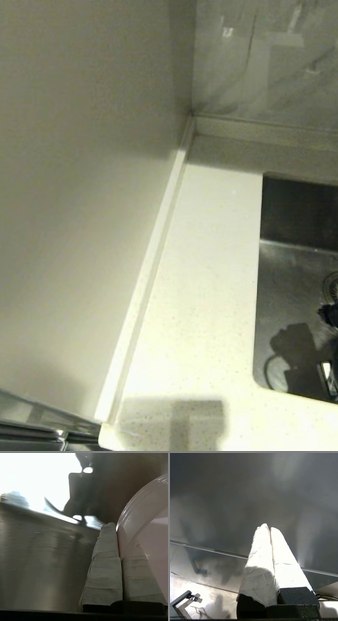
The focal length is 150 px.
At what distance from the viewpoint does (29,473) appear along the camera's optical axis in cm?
21.9

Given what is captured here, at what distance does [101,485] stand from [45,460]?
0.270 feet

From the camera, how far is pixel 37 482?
22.6cm

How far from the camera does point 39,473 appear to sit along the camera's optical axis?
217mm

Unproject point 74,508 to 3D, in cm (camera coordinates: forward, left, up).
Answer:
(24.2, 1.3, 4.5)

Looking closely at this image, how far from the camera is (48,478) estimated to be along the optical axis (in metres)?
0.219

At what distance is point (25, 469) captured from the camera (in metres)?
0.217

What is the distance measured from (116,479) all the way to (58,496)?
0.299 ft

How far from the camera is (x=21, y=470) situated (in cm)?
21.9

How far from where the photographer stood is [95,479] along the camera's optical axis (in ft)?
0.708

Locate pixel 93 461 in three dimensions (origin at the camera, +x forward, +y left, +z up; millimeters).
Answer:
(207, -14, 104)

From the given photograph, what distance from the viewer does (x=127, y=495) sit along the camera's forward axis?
0.224 metres

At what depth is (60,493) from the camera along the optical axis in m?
0.230

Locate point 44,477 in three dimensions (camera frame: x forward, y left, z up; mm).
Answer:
(220, 54, 84)
